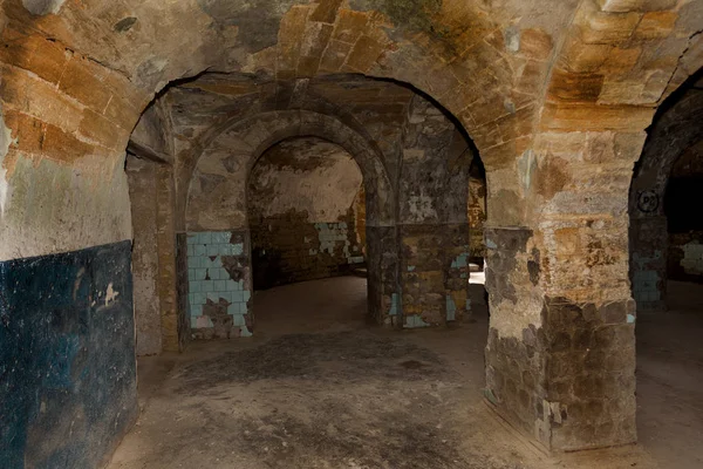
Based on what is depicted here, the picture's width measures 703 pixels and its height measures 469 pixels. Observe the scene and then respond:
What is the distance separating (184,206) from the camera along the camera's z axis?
6512 mm

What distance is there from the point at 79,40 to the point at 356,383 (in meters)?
3.70

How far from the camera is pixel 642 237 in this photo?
7875 millimetres

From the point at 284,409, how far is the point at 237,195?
353cm

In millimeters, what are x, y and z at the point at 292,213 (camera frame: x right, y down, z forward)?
(-1486, -515, 11734)

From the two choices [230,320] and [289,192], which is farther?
[289,192]

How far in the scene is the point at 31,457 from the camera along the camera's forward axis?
2.28 m

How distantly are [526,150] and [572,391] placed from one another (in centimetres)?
169

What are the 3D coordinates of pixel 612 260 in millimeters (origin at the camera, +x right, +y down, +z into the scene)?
(1827, 185, 3275)

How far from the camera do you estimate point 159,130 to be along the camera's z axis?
5.56 meters

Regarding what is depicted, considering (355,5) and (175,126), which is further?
(175,126)

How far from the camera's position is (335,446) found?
3.47 m

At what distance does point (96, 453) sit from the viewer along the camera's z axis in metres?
3.05

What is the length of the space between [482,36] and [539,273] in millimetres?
1630

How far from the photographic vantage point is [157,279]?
5809 millimetres

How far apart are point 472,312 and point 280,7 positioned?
20.0 feet

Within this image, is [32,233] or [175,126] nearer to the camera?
[32,233]

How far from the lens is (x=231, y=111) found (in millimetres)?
6020

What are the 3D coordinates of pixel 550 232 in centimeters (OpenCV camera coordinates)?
(136, -1, 319)

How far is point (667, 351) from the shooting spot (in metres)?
5.61

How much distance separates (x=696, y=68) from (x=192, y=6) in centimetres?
325

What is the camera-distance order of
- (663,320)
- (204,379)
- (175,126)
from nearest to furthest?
(204,379) → (175,126) → (663,320)

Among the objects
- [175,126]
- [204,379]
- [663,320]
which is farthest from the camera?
[663,320]
